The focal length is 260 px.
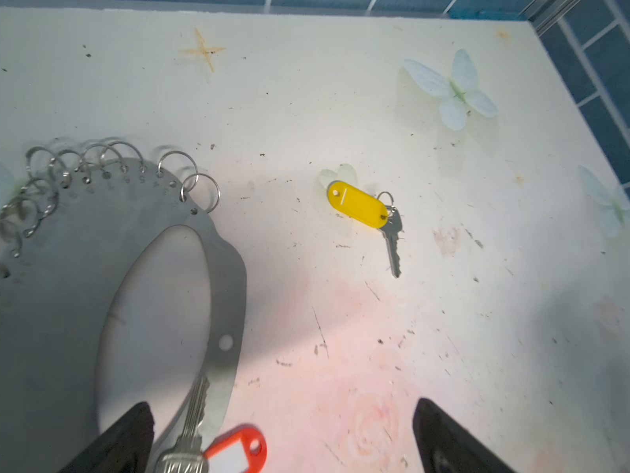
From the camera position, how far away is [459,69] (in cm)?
32.6

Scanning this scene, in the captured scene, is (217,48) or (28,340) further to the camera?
(217,48)

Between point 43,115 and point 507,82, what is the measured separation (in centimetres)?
44.5

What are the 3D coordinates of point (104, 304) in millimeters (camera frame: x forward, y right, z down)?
(125, -112, 33)

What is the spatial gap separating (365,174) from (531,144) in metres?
0.228

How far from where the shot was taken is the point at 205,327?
0.465 ft

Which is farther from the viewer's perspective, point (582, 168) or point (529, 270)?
point (582, 168)

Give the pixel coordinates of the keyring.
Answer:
(48, 311)

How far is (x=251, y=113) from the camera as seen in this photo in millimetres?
200

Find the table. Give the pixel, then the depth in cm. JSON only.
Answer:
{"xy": [485, 328], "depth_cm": 22.6}

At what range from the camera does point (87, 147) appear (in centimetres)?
14.5

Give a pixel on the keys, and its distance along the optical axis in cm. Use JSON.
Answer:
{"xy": [358, 205], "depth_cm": 20.9}

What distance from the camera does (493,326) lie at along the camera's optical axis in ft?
0.755

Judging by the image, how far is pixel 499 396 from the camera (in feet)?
0.693

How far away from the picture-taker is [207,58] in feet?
0.657

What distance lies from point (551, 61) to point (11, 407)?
61.5cm

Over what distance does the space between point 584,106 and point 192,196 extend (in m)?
0.556

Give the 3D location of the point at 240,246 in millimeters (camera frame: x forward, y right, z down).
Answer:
(165, -49, 7)

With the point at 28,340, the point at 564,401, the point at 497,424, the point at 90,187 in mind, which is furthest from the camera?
the point at 564,401

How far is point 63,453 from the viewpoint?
100 mm
